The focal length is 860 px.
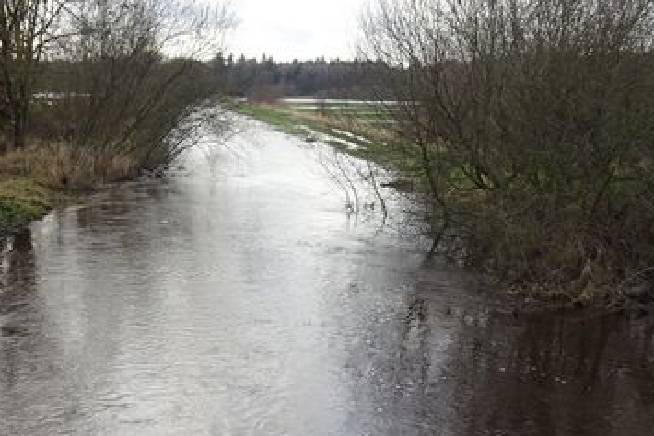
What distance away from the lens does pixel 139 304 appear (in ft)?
41.9

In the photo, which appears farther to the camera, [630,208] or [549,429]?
[630,208]

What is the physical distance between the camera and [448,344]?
11.7 metres

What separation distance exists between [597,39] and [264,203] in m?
12.0

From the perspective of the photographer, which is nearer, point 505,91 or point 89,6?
point 505,91

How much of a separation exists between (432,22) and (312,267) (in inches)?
251

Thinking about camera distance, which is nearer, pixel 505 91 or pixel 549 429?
pixel 549 429

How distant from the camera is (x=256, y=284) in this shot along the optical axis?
1459cm

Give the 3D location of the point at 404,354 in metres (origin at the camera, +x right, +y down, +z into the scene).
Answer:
(1.01, 1.78, 11.17)

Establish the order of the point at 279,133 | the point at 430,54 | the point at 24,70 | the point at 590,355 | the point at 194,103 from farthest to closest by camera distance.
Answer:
1. the point at 279,133
2. the point at 194,103
3. the point at 24,70
4. the point at 430,54
5. the point at 590,355

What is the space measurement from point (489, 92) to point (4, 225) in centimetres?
1068

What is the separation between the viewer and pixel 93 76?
2822 centimetres

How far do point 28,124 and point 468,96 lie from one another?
17237mm

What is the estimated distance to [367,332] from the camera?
39.4ft

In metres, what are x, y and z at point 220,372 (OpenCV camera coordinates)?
(-1.24, 1.80, 9.90)

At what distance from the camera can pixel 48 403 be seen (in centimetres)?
858

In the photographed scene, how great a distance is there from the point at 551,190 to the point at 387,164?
22.1ft

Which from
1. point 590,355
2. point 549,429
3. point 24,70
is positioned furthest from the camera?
point 24,70

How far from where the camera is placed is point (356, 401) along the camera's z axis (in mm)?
9308

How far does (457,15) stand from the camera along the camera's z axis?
1871cm

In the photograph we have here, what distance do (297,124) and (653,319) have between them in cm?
5718

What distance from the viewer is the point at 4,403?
849cm

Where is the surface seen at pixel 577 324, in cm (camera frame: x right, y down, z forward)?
(383, 164, 1315)
